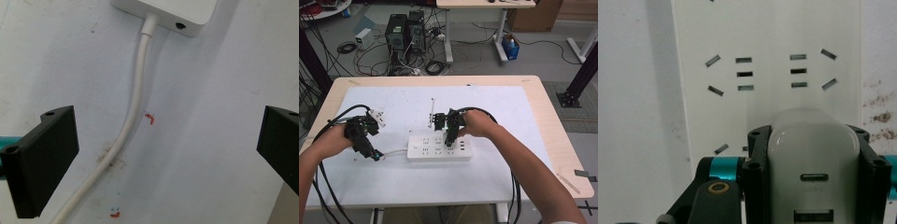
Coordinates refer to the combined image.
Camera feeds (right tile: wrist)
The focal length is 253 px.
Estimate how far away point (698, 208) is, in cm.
6.2
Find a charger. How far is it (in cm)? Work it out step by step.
Position in the image: (813, 196)
Edge pixels: (771, 187), (855, 192)
Size in the image = √((855 - 771)² + (192 - 187)²) = 84 px
Physical size ≈ 2.8 cm
Distance from the camera = focal length × physical size / size in the image = 253 × 2.8 / 84 = 8.4 cm
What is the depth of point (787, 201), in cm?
8.4
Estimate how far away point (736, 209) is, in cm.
6.2
